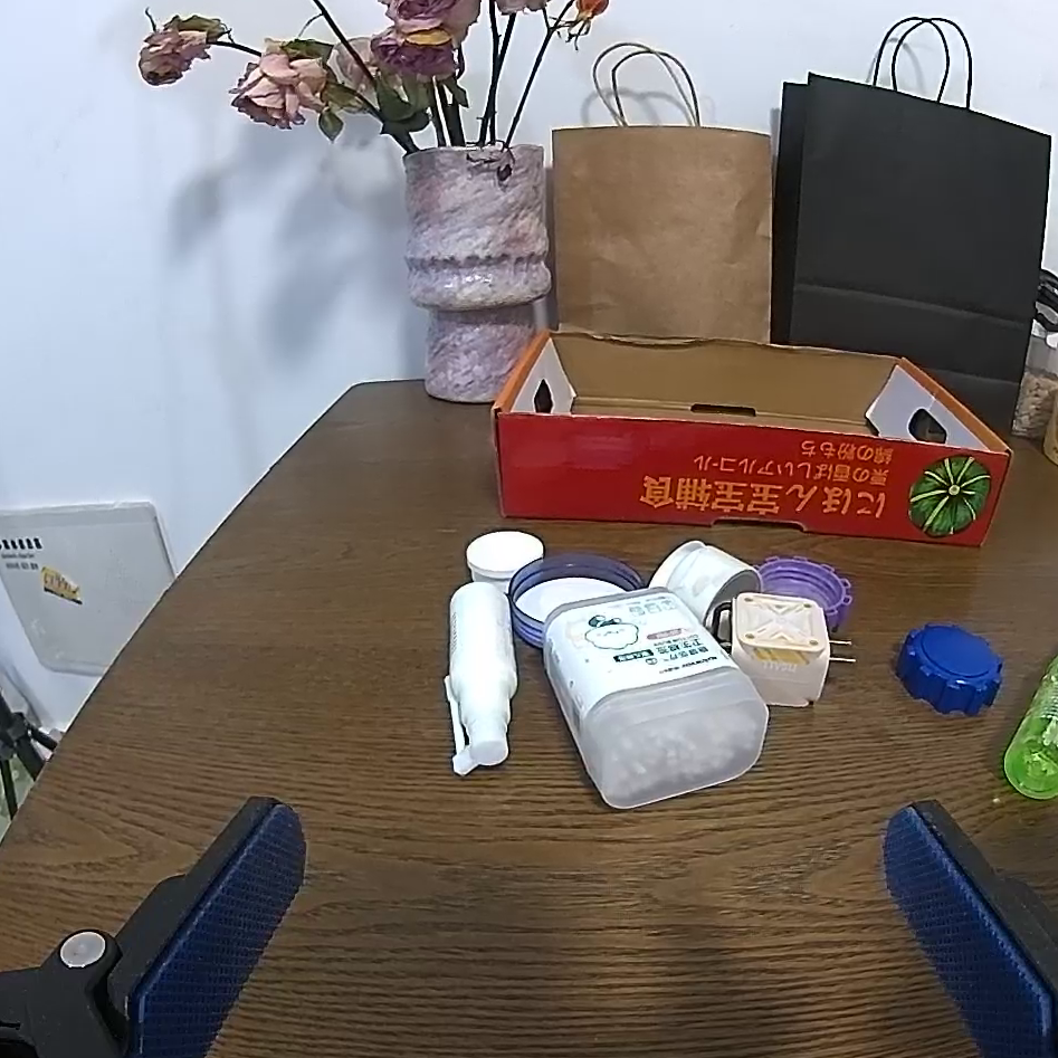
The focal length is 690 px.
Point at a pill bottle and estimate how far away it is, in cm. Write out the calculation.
Position in the image: (651, 703)
Edge pixels: (567, 725), (728, 655)
Size in the image = √((728 - 567)² + (725 - 655)²) = 176 px
True size ≈ 6.4 cm
Depth = focal length · true size / size in the image = 690 · 6.4 / 176 = 25.1 cm
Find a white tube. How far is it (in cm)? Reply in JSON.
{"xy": [478, 668], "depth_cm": 27.4}
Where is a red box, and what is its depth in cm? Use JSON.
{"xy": [749, 479], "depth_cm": 39.6}
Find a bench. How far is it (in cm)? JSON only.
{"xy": [327, 1010], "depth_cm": 17.4}
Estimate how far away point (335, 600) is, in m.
0.352
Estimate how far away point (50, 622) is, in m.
0.903
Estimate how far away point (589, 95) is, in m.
0.530
